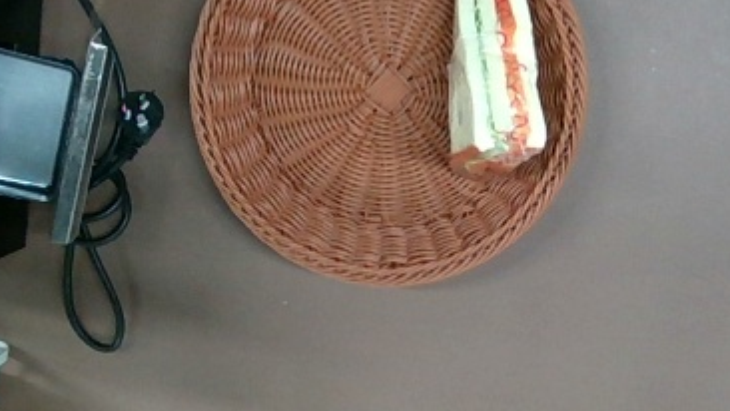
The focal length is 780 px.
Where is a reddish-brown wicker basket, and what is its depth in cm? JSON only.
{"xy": [322, 44], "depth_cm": 60.6}
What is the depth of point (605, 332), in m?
0.659
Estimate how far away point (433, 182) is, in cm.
62.1
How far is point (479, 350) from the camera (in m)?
0.668
